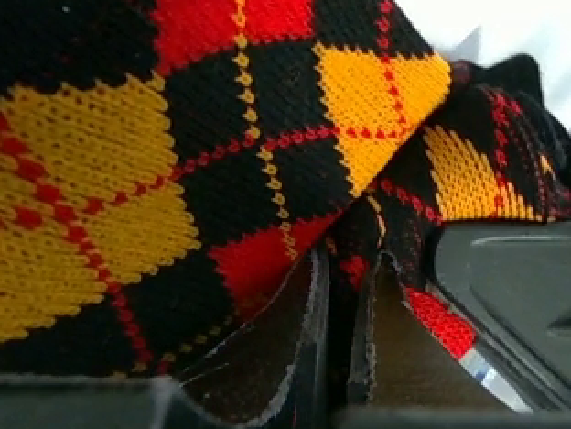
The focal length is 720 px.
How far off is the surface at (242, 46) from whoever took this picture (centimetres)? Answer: 9.4
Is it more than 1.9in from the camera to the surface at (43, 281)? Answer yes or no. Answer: yes
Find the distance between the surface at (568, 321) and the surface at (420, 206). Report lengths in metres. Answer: 0.046
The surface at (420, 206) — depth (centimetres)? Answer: 14.4
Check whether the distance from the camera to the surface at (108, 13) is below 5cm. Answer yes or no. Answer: no
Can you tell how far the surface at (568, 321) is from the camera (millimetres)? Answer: 155
